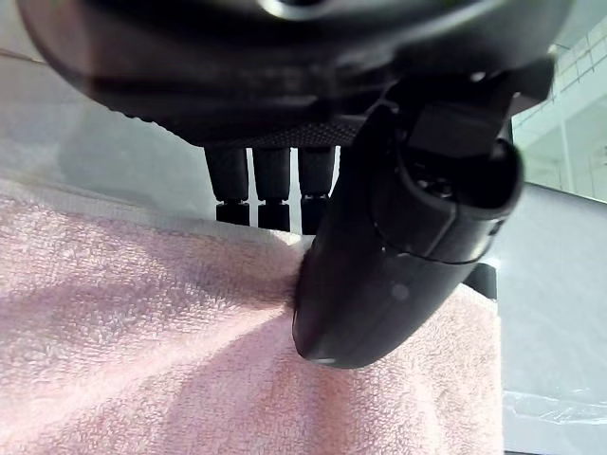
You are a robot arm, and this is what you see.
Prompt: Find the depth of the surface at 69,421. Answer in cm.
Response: About 7.2 centimeters from the camera.

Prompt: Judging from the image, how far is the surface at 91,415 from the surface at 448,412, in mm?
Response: 111 millimeters

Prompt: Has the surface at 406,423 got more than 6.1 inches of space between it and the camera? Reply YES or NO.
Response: NO

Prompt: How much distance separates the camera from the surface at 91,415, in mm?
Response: I'd say 75 millimeters.

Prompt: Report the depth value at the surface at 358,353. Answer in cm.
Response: 7.2 centimeters from the camera.

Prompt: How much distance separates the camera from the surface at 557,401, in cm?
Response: That's 18.6 centimeters.

